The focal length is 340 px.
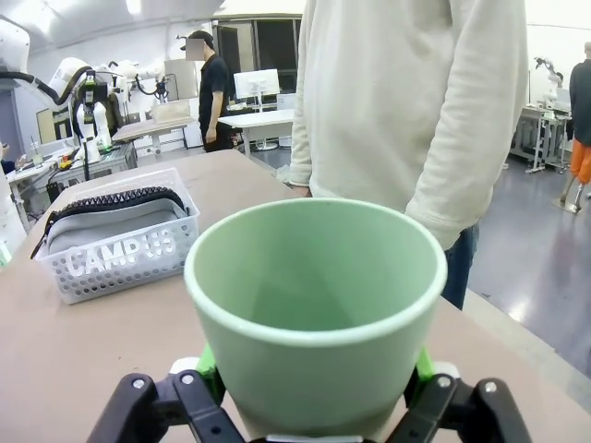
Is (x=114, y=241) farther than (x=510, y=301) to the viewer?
No

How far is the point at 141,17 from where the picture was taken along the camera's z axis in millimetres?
4299

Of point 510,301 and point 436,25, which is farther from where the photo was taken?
point 510,301

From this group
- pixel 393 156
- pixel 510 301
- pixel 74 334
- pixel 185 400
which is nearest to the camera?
pixel 185 400

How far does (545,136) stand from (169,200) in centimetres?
410.1

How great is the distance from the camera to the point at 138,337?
1.023ft

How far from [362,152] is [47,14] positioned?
5994 mm

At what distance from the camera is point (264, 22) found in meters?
4.75

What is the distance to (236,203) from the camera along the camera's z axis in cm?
65.1

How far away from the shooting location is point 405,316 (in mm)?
70

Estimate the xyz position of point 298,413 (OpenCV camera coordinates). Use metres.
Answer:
(0.002, 0.049, 0.082)

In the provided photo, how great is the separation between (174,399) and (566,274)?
210.4cm

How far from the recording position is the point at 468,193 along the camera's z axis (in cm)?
36.7

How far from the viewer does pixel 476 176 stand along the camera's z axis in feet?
1.17

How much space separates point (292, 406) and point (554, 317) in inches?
67.02

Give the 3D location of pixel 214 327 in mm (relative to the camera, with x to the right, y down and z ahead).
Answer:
(-18, 23, 77)

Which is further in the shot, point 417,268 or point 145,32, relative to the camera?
point 145,32

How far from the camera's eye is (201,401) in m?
0.09

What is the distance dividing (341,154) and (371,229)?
0.41 metres

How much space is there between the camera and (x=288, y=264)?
13.2 cm

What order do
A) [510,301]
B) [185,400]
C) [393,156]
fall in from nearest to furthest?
[185,400]
[393,156]
[510,301]

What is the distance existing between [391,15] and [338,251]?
1.276ft

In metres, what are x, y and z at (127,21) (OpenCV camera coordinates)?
(-2.618, -3.397, 4.229)
